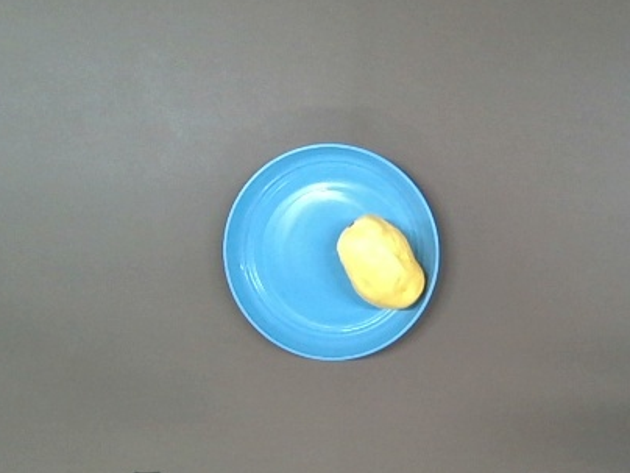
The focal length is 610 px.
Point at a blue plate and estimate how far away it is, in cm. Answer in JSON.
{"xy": [286, 275], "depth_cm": 57.2}
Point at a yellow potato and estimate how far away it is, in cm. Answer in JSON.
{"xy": [384, 270], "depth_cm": 52.4}
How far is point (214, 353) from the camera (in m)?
0.596
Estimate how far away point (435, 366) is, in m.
0.579
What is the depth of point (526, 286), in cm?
56.5
